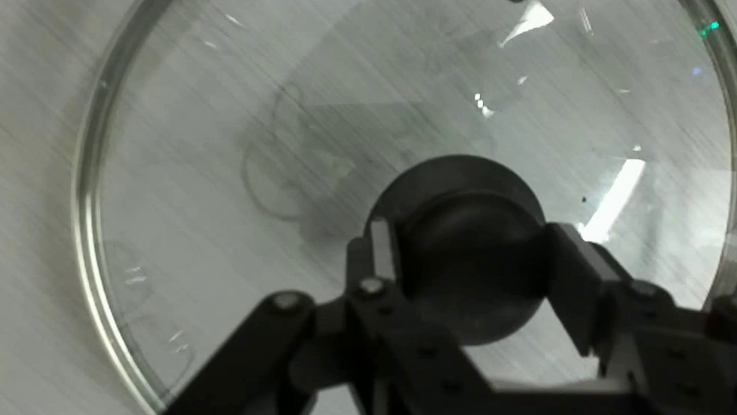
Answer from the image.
Which is at a greater distance from the camera, point [712, 346] or the knob? -> knob
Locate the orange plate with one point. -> No orange plate in this image.
